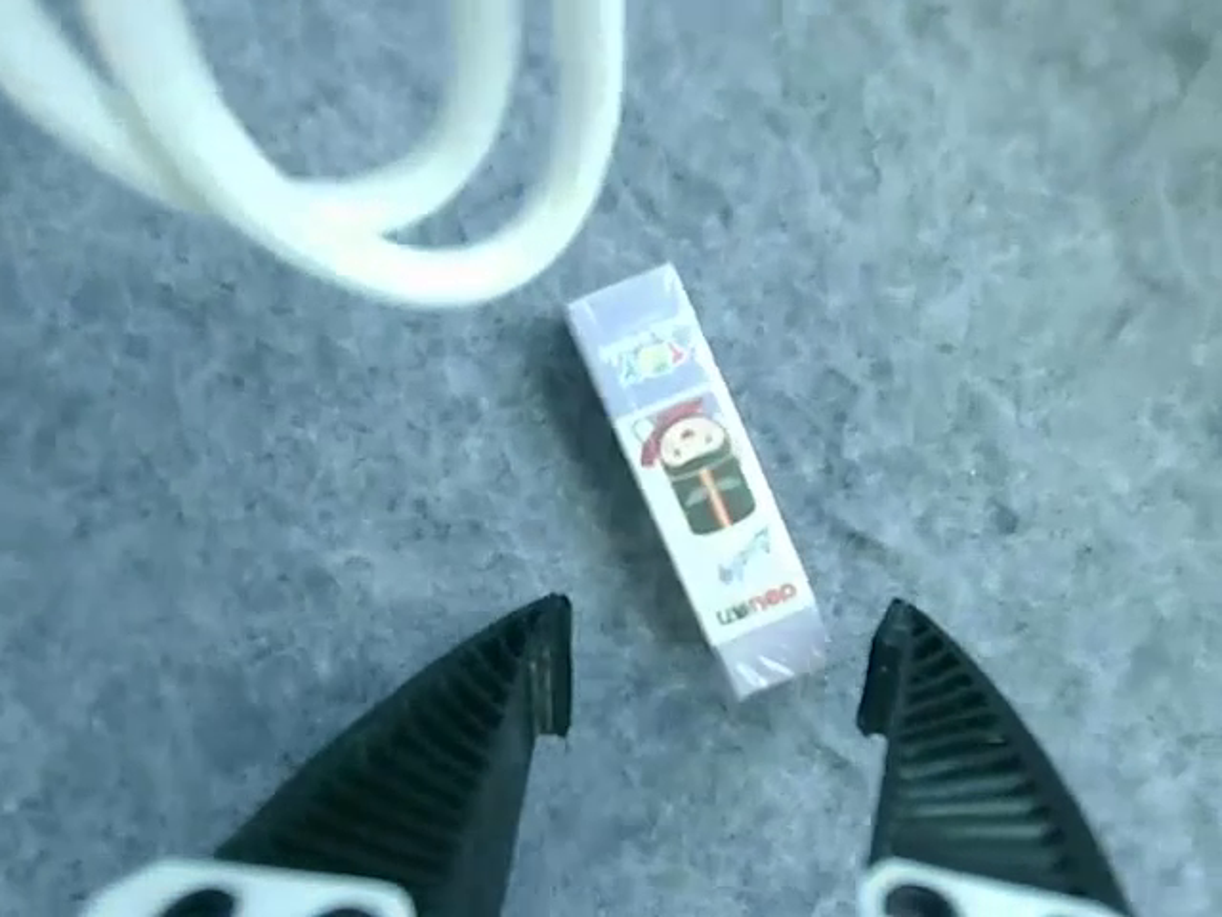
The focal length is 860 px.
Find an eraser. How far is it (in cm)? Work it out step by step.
Position in the image: (638, 335)
Opposite edges: (616, 285), (788, 679)
Span in pixels = sqrt((788 - 616)^2 + (679 - 285)^2) = 430 px
Real span ≈ 6.0 cm
Distance = focal length * real span / span in pixels = 860 * 6.0 / 430 = 12.0 cm
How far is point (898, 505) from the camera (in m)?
0.14
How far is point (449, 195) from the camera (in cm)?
13.1
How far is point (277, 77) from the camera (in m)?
0.13
